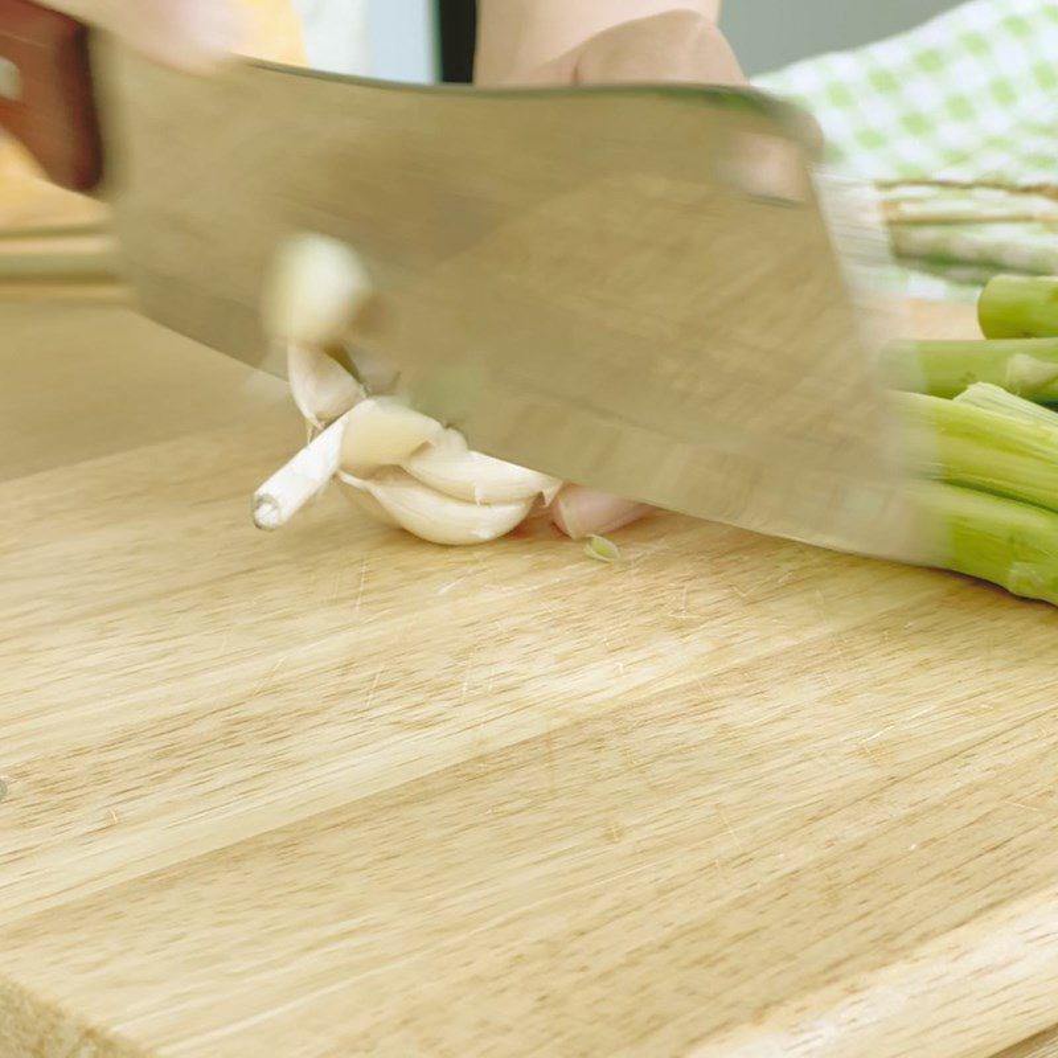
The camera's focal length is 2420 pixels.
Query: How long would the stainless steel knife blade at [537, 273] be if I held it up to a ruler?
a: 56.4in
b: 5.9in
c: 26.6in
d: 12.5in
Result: b
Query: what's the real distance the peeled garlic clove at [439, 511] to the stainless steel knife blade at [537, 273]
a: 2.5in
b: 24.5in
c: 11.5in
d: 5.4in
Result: a
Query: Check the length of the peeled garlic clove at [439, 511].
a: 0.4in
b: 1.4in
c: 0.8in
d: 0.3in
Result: b
